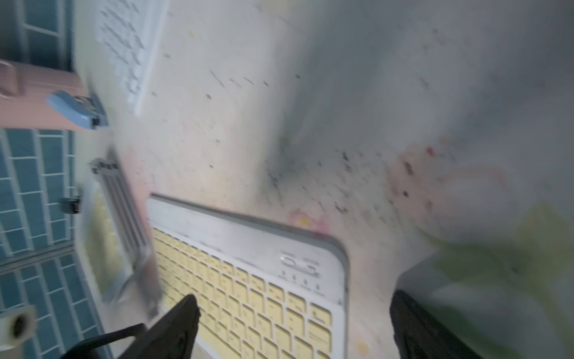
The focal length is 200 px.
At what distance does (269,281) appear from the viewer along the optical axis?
0.146 meters

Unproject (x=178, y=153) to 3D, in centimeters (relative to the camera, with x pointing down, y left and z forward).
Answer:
(-2.9, 10.4, 18.9)

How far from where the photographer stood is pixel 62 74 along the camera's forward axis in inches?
12.99

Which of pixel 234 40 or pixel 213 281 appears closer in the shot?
pixel 234 40

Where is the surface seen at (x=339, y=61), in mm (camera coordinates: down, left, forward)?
(-54, -23, 94)

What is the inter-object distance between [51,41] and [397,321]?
0.570 metres

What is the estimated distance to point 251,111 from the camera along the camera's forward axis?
12.9 cm

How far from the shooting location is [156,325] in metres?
0.074

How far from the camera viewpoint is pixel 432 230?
84mm

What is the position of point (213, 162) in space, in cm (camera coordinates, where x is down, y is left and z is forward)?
(-1.7, 6.1, 16.1)

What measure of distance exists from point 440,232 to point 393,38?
0.247ft

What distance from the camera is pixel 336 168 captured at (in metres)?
0.103

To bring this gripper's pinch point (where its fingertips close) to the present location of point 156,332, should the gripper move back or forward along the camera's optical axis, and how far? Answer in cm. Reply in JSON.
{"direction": "back", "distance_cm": 2.5}

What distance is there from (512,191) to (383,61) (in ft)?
0.210

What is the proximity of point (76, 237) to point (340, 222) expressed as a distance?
90.1cm

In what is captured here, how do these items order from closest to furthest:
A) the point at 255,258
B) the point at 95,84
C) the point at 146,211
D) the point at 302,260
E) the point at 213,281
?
the point at 302,260 < the point at 255,258 < the point at 213,281 < the point at 146,211 < the point at 95,84

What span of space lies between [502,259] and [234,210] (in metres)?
0.145

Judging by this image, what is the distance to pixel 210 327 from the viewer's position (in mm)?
210

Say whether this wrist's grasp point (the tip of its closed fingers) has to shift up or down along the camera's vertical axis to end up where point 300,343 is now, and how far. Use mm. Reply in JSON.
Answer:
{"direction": "down", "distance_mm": 49}

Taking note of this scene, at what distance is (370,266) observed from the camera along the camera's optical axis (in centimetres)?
10.2

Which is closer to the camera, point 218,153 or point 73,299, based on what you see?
point 218,153

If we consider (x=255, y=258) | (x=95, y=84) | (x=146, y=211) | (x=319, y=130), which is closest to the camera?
(x=319, y=130)

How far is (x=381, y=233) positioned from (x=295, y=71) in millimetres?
88

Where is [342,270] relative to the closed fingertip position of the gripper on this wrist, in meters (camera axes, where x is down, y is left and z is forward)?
(-0.007, -0.028, 0.015)

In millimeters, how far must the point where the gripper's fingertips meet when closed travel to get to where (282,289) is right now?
47

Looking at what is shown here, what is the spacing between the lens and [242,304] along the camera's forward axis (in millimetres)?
170

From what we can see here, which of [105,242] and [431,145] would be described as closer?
[431,145]
